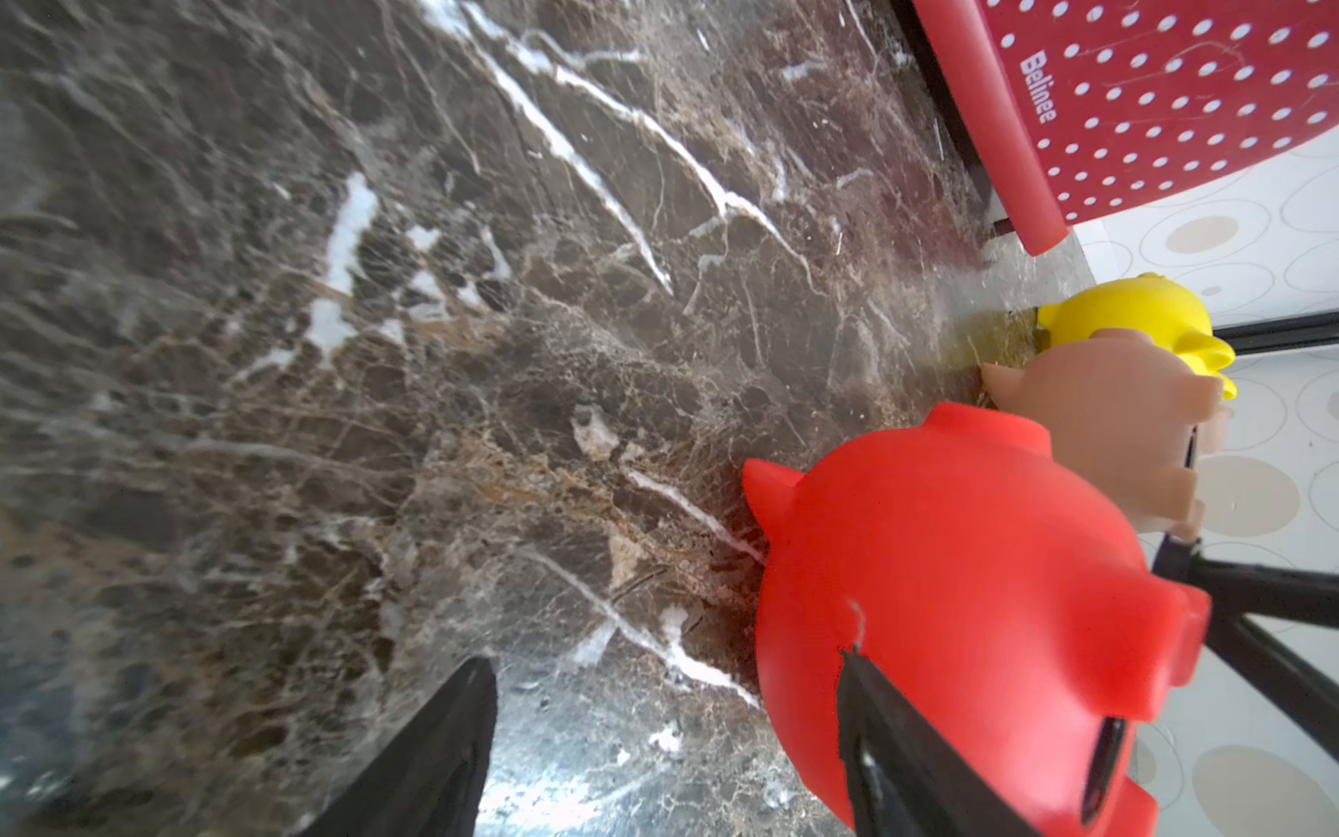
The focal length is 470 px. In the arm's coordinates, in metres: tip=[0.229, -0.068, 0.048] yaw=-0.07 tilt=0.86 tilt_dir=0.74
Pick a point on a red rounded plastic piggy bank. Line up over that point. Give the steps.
Red rounded plastic piggy bank: pixel (955, 559)
Going straight down, the gripper lands at: (565, 629)
Error right in the image ~ 0.060 m
Error up in the image ~ 0.020 m
Image right, in the arm's axes = (cos(yaw), sin(yaw)) = (cos(-0.07), sin(-0.07)) = (0.998, -0.070)
Image up, in the arm's axes = (-sin(yaw), cos(yaw)) = (0.070, 0.998)
Move = error right * image right + error up * image up = 0.060 * (0.998, -0.070) + 0.020 * (0.070, 0.998) = (0.061, 0.016) m
New position = tip + move = (0.229, -0.068) + (0.061, 0.016) = (0.290, -0.052) m
Length of the move = sqrt(0.061**2 + 0.016**2) = 0.063 m
Lined up before the move (within 0.02 m)? 0.063 >= 0.02, so no
